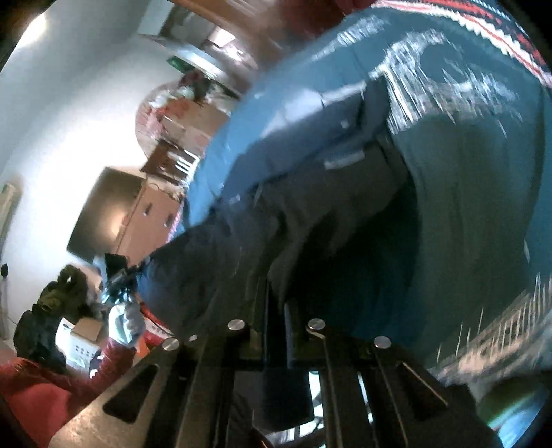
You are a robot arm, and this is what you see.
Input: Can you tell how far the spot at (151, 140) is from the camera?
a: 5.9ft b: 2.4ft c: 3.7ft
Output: a
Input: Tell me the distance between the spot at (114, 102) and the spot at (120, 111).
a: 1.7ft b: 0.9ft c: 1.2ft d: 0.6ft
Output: d
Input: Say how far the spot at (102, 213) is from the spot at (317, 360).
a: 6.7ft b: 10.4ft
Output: a
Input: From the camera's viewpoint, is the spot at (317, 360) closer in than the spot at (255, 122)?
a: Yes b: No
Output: a
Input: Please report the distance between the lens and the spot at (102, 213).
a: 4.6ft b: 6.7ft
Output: a
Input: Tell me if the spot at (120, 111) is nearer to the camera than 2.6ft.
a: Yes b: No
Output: b
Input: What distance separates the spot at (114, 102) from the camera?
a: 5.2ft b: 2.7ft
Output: a
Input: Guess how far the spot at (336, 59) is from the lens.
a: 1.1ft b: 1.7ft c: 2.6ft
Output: b
